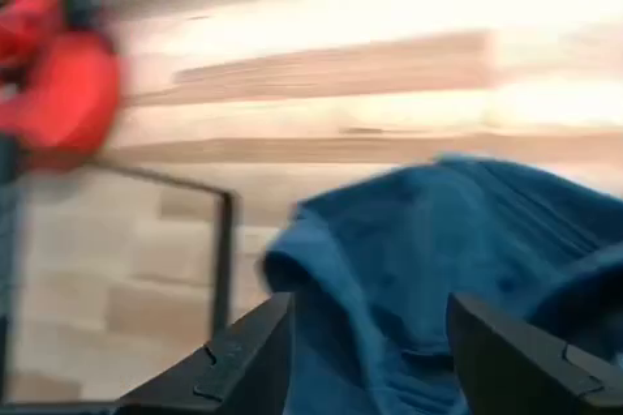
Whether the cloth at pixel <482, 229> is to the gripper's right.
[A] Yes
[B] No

[A] Yes

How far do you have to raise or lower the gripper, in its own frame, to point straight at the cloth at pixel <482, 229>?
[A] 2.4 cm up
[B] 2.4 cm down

[B] 2.4 cm down

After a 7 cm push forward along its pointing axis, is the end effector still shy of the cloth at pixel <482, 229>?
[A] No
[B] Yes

[B] Yes

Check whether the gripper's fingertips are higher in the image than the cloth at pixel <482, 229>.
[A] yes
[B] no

[B] no

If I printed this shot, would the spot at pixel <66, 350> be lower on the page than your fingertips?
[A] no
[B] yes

[B] yes

